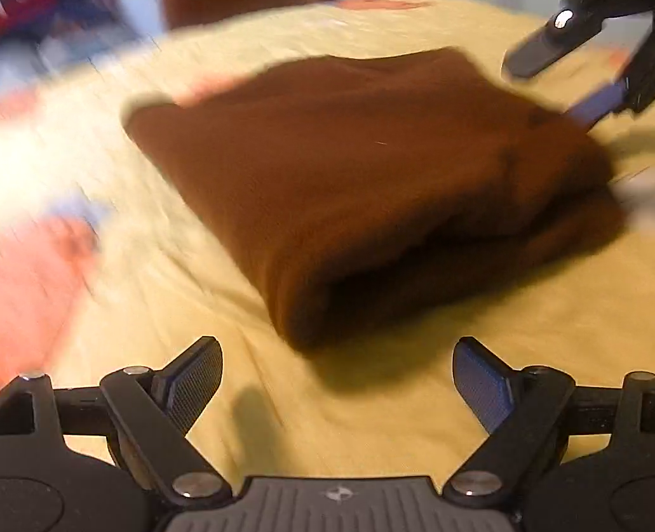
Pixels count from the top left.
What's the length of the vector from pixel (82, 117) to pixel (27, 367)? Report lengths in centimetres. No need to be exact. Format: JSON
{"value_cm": 34}

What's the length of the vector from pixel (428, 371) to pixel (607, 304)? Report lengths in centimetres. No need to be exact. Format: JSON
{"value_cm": 8}

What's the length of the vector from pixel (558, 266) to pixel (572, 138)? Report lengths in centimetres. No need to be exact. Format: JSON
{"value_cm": 7}

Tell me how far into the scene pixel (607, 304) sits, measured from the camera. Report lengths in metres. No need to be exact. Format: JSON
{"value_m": 0.17}

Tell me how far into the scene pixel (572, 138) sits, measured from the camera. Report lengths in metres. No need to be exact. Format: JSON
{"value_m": 0.21}

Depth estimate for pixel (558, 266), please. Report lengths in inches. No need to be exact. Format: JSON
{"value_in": 8}

